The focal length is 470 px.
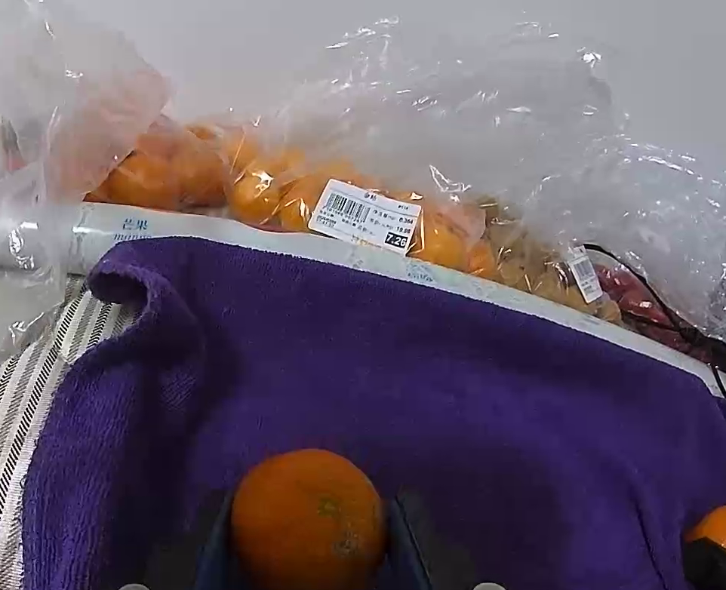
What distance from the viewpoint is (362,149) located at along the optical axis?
28.9 centimetres

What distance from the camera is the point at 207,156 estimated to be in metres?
0.265

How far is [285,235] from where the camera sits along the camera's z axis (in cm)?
20.3

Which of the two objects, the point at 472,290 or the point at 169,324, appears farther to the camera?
the point at 472,290

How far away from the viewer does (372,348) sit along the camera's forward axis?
19.3 centimetres

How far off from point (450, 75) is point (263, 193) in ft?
0.536

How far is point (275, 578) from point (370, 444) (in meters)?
0.079

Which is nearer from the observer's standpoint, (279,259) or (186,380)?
(186,380)

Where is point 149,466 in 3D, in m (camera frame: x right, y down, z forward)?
(-0.058, 0.045, 0.110)

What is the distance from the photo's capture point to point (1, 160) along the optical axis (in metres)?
0.132

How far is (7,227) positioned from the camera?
0.455 ft

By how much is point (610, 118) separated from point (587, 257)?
0.454ft

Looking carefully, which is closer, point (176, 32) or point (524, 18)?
point (176, 32)

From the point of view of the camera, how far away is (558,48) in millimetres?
311

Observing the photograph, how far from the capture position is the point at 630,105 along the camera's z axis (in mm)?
342

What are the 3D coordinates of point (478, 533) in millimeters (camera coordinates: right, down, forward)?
(44, 83, 147)

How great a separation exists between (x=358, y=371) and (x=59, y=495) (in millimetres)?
126

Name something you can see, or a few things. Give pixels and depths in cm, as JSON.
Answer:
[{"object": "mandarin", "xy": [308, 527], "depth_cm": 9.3}, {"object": "purple towel", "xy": [393, 379], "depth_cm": 19.2}]
